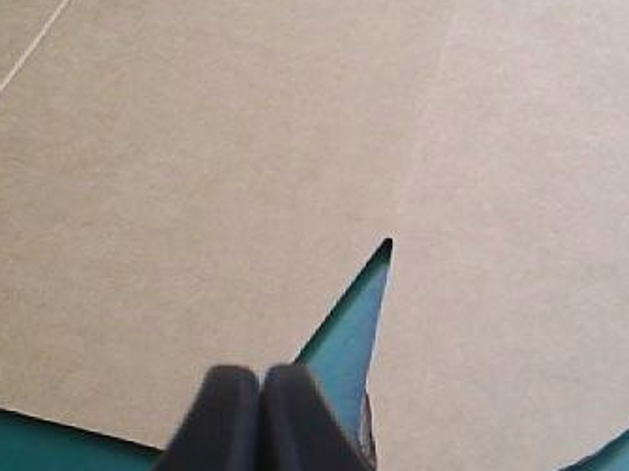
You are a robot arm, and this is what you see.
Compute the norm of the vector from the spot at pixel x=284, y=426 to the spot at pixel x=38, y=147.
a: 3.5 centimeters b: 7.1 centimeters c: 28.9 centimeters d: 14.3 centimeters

c

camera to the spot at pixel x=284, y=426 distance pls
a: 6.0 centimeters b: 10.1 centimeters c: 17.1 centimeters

b

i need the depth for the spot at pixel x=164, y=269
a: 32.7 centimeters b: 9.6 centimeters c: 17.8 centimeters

a

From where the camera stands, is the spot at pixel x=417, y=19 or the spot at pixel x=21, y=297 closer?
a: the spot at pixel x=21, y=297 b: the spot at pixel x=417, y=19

a

